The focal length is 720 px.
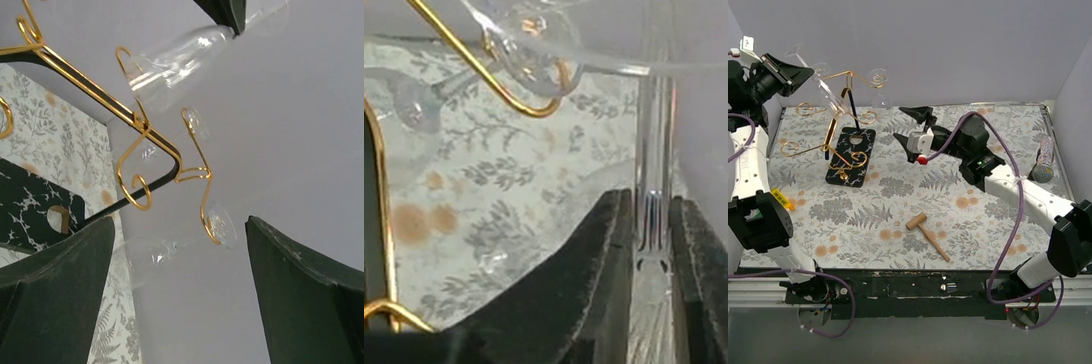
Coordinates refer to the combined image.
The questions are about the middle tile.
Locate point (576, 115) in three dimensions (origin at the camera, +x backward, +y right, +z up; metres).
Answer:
(-0.916, 0.040, 0.086)

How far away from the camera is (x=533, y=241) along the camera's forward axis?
0.77 metres

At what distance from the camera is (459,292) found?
67.2cm

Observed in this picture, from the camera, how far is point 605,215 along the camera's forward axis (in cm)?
12.8

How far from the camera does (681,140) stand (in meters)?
1.11

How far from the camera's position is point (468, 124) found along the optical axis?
2.494 feet

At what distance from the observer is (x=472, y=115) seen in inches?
30.32

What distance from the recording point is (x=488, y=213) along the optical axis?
733 millimetres

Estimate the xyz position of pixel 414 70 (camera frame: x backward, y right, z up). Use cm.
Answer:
(-73.1, -12.9, 11.2)

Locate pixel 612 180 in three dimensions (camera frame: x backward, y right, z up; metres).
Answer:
(-0.925, 0.087, 0.002)

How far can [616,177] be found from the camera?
0.93 m

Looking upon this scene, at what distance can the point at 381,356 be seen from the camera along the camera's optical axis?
1.39 inches
